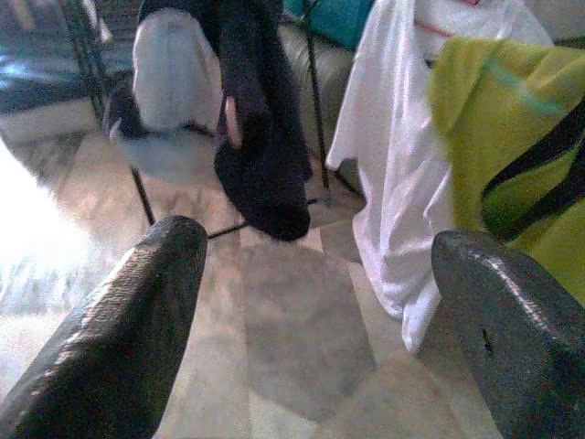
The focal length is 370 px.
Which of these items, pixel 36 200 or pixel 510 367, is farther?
pixel 36 200

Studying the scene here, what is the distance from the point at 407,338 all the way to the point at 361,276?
10.16 inches

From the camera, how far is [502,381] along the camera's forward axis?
0.068 meters

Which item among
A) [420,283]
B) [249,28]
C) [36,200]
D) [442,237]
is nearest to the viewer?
[442,237]

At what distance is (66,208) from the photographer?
117.3 centimetres

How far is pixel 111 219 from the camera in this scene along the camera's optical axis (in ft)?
3.795

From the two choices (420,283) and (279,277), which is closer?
(420,283)

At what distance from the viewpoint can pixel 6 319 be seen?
881 millimetres

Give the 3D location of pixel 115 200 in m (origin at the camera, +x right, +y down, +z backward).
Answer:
(-0.598, -0.053, -1.222)

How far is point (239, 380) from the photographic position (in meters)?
0.834

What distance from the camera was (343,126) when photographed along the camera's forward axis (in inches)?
36.26

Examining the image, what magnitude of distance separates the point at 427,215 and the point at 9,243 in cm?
112.1

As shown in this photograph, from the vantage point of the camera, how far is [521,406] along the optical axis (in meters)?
0.063

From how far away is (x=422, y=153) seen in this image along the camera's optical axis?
627mm

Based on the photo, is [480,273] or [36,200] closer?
[480,273]

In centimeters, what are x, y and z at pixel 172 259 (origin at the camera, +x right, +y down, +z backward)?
(-2.5, 0.8, -7.4)

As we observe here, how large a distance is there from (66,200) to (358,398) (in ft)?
3.488

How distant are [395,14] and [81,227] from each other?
3.354 feet

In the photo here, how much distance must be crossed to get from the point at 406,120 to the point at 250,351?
24.50 inches

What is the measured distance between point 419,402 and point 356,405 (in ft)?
0.485

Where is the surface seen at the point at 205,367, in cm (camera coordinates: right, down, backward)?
(-21.0, 34.5, -84.8)

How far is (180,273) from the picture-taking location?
77 millimetres

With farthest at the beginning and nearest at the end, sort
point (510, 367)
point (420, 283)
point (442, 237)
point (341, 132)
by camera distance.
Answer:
point (341, 132) > point (420, 283) > point (442, 237) > point (510, 367)
